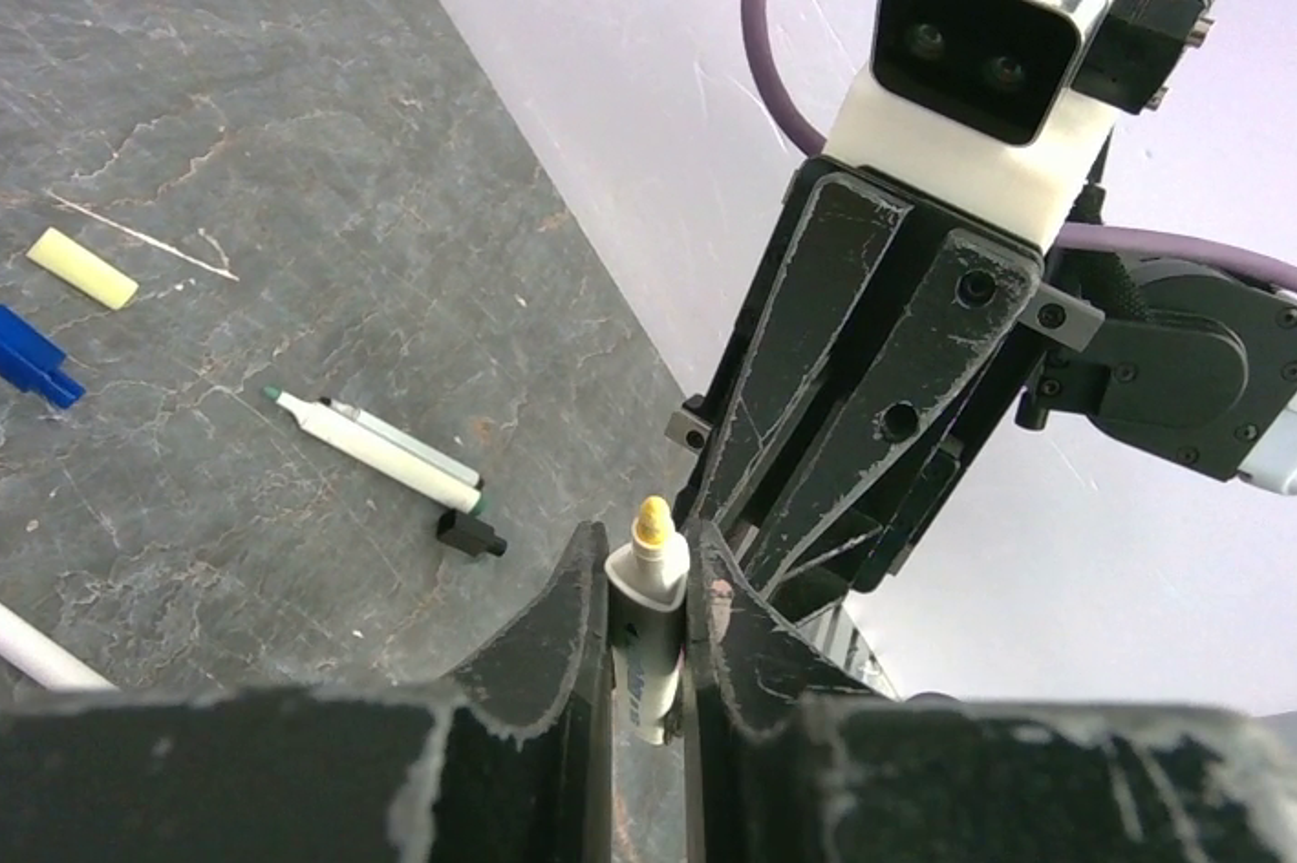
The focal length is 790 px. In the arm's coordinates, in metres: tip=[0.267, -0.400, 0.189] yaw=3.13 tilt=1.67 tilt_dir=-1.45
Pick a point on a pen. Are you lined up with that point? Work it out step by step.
Pen: at (383, 456)
Where the gripper would land if lowered straight down: (177, 806)
Gap right in the image ≈ 0.013 m
Gap up in the image ≈ 0.150 m
Image right, in the arm's axes = (cos(yaw), sin(yaw)) = (cos(3.13), sin(3.13)) = (-1.000, 0.012)
Image up, in the arm's axes = (-sin(yaw), cos(yaw)) = (-0.012, -1.000)
Move = gap right × image right + gap up × image up = 0.013 × (-1.000, 0.012) + 0.150 × (-0.012, -1.000) = (-0.015, -0.150) m
New position = tip + move = (0.267, -0.400) + (-0.015, -0.150) = (0.252, -0.550) m
Length of the move = √((-0.015)² + (-0.150)²) = 0.151 m
Lined up (within 0.02 m)? 0.151 ≥ 0.02, so no
